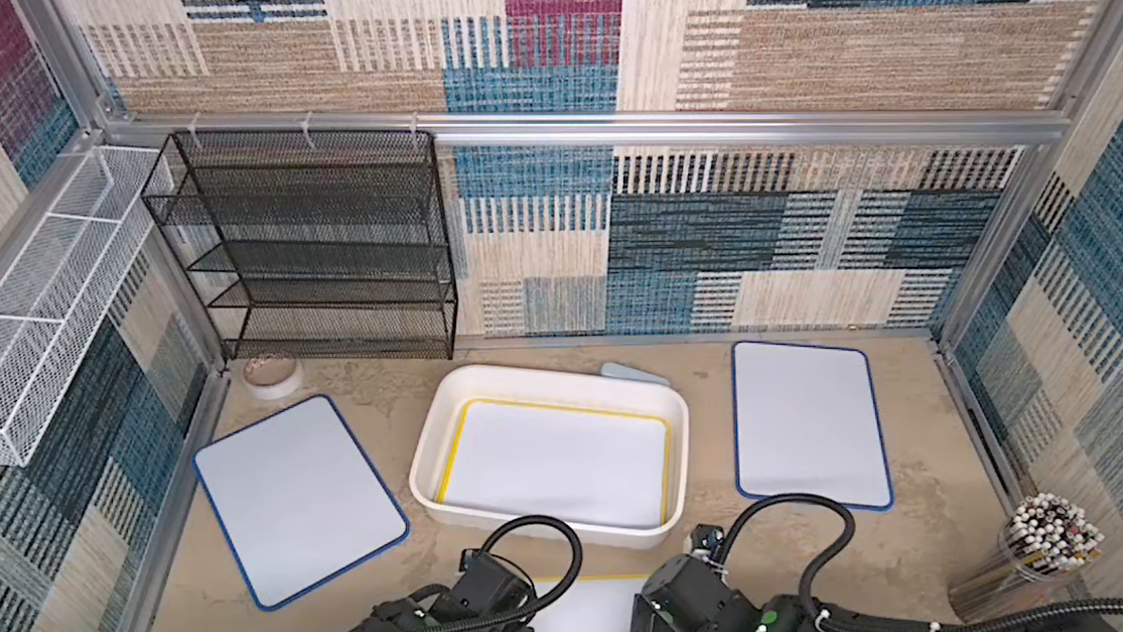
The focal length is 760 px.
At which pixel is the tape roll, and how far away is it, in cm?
(271, 376), 118.6 cm
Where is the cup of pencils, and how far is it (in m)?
(1037, 532), 0.794 m
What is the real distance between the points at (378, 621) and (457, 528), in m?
0.372
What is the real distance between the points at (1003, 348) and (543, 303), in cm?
69.4
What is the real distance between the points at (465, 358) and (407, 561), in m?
0.365
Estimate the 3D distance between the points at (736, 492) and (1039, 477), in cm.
42.3
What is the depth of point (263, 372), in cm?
120.1
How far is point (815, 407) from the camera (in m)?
1.145
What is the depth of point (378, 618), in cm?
62.8
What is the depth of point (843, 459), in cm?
107.8
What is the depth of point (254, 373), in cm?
119.7
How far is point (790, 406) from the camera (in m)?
1.145
